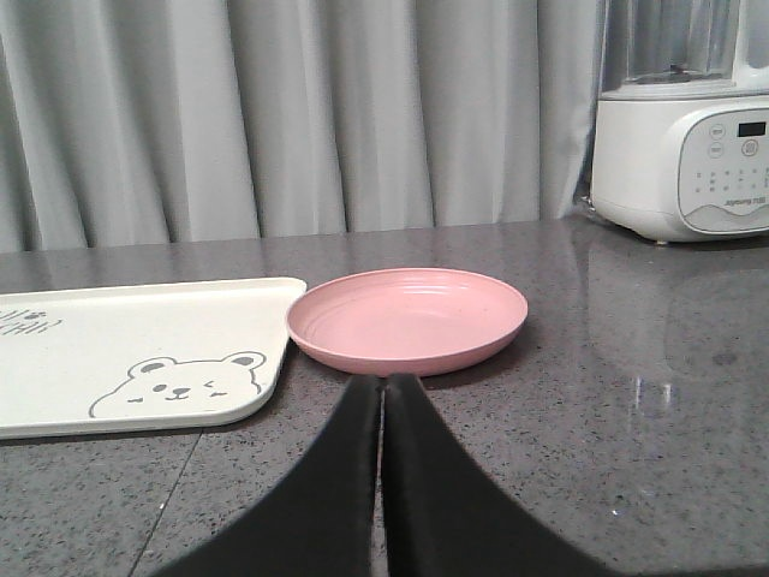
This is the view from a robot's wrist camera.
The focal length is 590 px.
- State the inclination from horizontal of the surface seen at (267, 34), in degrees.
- 90°
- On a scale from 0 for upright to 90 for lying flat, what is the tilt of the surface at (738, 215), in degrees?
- 3°
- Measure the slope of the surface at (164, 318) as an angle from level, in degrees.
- 1°
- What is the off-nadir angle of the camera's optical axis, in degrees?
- 71°
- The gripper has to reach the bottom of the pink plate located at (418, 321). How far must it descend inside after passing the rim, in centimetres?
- 2.2 cm
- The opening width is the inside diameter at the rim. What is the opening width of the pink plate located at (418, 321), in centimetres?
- 18.7 cm
